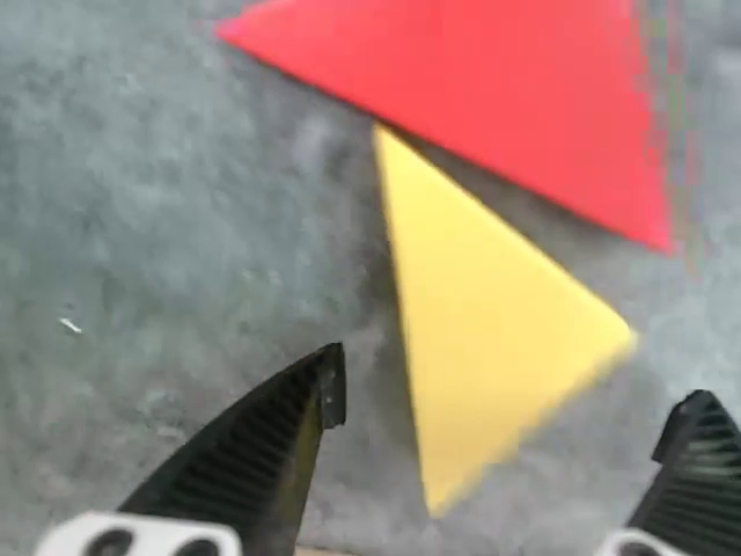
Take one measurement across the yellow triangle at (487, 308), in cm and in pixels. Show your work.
Actual size: about 4.4 cm
Opposite edges: (401, 321), (594, 294)
Size in pixels = sqrt((594 - 401)^2 + (321 - 294)^2) = 195 px
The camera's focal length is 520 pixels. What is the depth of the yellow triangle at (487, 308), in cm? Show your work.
Distance = focal length * actual size / size in pixels = 520 * 4.4 / 195 = 11.7 cm
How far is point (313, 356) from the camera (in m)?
0.121
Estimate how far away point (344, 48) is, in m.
0.104
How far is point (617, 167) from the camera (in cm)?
11.2
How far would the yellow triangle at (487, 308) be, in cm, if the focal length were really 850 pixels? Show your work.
Distance = focal length * actual size / size in pixels = 850 * 4.4 / 195 = 19.2 cm
